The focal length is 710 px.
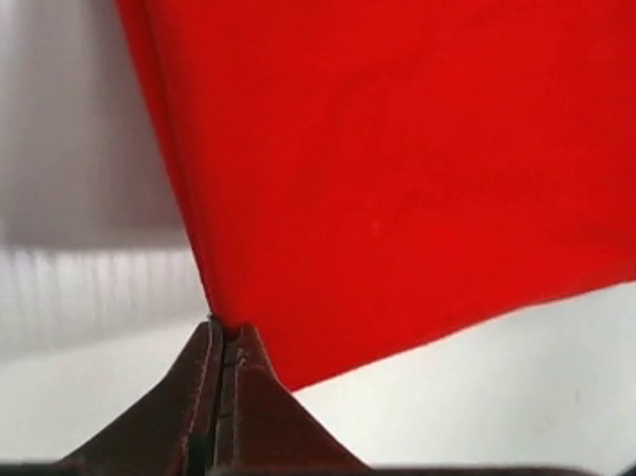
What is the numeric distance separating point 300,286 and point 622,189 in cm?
15.0

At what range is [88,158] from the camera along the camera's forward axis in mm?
190

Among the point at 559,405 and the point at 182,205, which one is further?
the point at 559,405

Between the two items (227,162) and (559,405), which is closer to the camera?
(227,162)

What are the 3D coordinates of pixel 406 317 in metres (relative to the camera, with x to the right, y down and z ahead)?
(0.028, 0.025, 0.224)

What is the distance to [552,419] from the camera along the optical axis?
15.93 inches

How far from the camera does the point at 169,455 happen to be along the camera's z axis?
0.257ft

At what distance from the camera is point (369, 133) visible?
21.1cm

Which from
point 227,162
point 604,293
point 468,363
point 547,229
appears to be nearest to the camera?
point 227,162

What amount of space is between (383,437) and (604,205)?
0.432ft

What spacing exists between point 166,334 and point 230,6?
0.10m

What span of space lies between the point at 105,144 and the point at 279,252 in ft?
0.19

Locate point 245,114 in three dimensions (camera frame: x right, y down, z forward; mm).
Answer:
(-19, -33, 185)

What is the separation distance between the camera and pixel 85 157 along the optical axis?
18.9 cm

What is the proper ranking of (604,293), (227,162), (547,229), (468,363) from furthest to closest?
(604,293) > (468,363) > (547,229) > (227,162)

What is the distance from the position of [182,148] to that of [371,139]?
60mm

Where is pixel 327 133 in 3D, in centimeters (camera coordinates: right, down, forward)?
(0.3, -3.0, 20.2)

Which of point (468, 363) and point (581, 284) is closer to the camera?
point (581, 284)

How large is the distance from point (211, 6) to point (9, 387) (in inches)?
4.66

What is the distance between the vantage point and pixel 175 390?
10.2 centimetres

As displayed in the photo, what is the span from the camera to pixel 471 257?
24.0 cm

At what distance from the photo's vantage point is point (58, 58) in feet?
0.58

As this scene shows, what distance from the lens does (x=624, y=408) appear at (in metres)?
0.46
